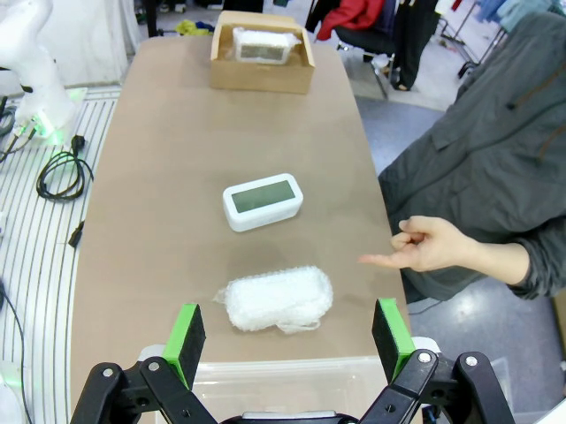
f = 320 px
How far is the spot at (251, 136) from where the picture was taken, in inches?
~26.7 inches

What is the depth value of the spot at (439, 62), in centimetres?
~275.5 centimetres

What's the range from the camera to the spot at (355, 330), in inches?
~20.5 inches

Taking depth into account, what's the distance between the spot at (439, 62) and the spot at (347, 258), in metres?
~3.115 metres

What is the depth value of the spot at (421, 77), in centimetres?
~251.6 centimetres

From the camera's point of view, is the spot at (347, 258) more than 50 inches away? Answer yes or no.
no

